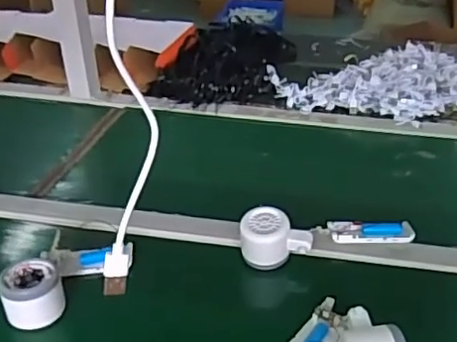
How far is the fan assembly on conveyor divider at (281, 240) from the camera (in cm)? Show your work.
Endpoints: (239, 238), (415, 238)
True size ~ 21.4 cm
Size in pixels = 415 - 239 = 176 px
Focal length ~ 600 px
Depth = focal length * true size / size in pixels = 600 * 21.4 / 176 = 73.0 cm
